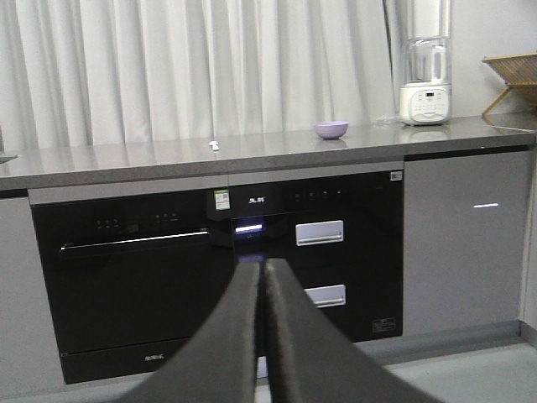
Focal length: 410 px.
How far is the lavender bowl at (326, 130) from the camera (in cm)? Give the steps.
Actual size ≈ 11.3 cm
Edges: (315, 130), (346, 130)
Size in pixels = 346 − 315 = 31 px
Depth = focal length × actual size ÷ size in pixels = 410 × 11.3 ÷ 31 = 149.5 cm
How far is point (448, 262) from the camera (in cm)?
148.5
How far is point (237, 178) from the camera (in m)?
1.309
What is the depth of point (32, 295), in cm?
127.7
